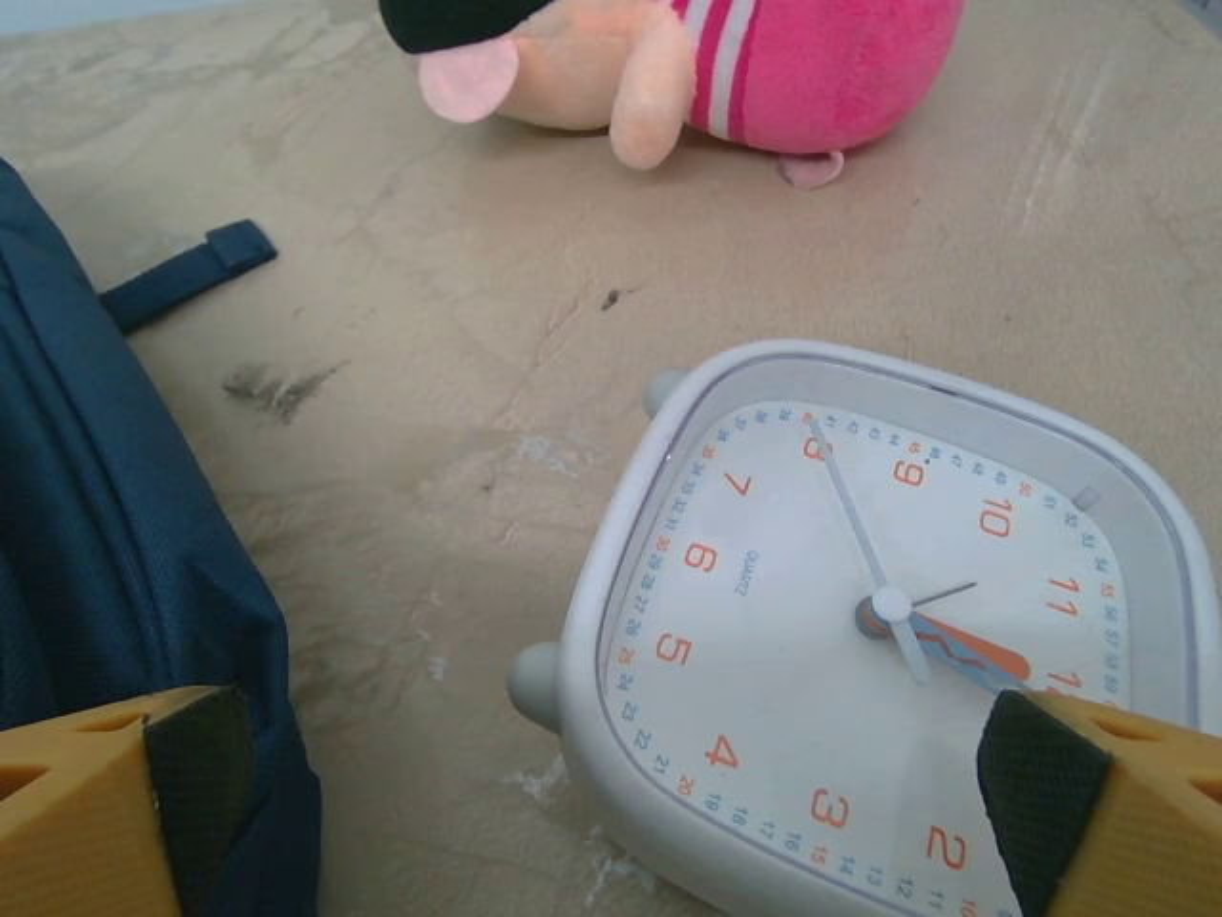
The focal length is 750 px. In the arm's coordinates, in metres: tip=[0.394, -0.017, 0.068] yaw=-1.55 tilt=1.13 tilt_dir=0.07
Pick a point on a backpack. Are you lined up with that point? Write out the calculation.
Backpack: pixel (96, 572)
Spot straight below the gripper: (628, 761)
Gap right in the picture ≈ -0.082 m
Gap up in the picture ≈ 0.028 m
Picture right, in the arm's axes = (cos(yaw), sin(yaw)) = (cos(-1.55), sin(-1.55)) = (0.021, -1.000)
Picture up, in the arm's axes = (-sin(yaw), cos(yaw)) = (1.000, 0.021)
Move = gap right * picture right + gap up * picture up = -0.082 * (0.021, -1.000) + 0.028 * (1.000, 0.021) = (0.026, 0.083) m
New position = tip + move = (0.394, -0.017) + (0.026, 0.083) = (0.420, 0.066) m
Distance to move = sqrt(0.026^2 + 0.083^2) = 0.087 m
Lined up (within 0.02 m)? 0.087 >= 0.02, so no
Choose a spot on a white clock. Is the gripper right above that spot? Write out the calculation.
White clock: pixel (842, 633)
Spot straight below the gripper: (628, 761)
Gap right in the picture ≈ 0.032 m
Gap up in the picture ≈ 0.019 m
Picture right, in the arm's axes = (cos(yaw), sin(yaw)) = (cos(-1.55), sin(-1.55)) = (0.021, -1.000)
Picture up, in the arm's axes = (-sin(yaw), cos(yaw)) = (1.000, 0.021)
Move = gap right * picture right + gap up * picture up = 0.032 * (0.021, -1.000) + 0.019 * (1.000, 0.021) = (0.020, -0.032) m
New position = tip + move = (0.394, -0.017) + (0.020, -0.032) = (0.414, -0.049) m
Distance to move = sqrt(0.020^2 + (-0.032)^2) = 0.038 m
Lined up (within 0.02 m)? 0.038 >= 0.02, so no
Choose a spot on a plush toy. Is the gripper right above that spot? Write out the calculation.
Plush toy: pixel (762, 65)
Spot straight below the gripper: (628, 761)
Gap right in the picture ≈ 0.038 m
Gap up in the picture ≈ 0.165 m
Picture right, in the arm's axes = (cos(yaw), sin(yaw)) = (cos(-1.55), sin(-1.55)) = (0.021, -1.000)
Picture up, in the arm's axes = (-sin(yaw), cos(yaw)) = (1.000, 0.021)
Move = gap right * picture right + gap up * picture up = 0.038 * (0.021, -1.000) + 0.165 * (1.000, 0.021) = (0.166, -0.035) m
New position = tip + move = (0.394, -0.017) + (0.166, -0.035) = (0.560, -0.052) m
Distance to move = sqrt(0.166^2 + (-0.035)^2) = 0.170 m
Lined up (within 0.02 m)? 0.170 >= 0.02, so no
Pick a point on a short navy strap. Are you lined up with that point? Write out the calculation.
Short navy strap: pixel (191, 268)
Spot straight below the gripper: (628, 761)
Gap right in the picture ≈ -0.137 m
Gap up in the picture ≈ 0.159 m
Picture right, in the arm's axes = (cos(yaw), sin(yaw)) = (cos(-1.55), sin(-1.55)) = (0.021, -1.000)
Picture up, in the arm's axes = (-sin(yaw), cos(yaw)) = (1.000, 0.021)
Move = gap right * picture right + gap up * picture up = -0.137 * (0.021, -1.000) + 0.159 * (1.000, 0.021) = (0.156, 0.140) m
New position = tip + move = (0.394, -0.017) + (0.156, 0.140) = (0.550, 0.123) m
Distance to move = sqrt(0.156^2 + 0.140^2) = 0.210 m
Lined up (within 0.02 m)? 0.210 >= 0.02, so no
